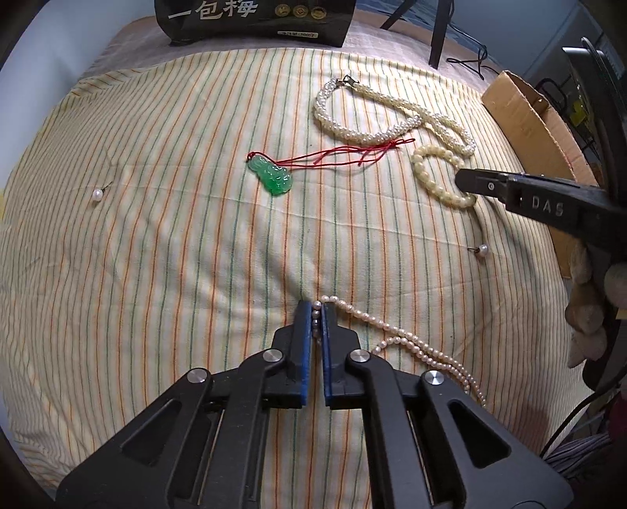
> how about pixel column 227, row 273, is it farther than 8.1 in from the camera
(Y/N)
N
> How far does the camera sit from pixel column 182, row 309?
4.2 in
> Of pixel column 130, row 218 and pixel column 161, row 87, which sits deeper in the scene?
Pixel column 161, row 87
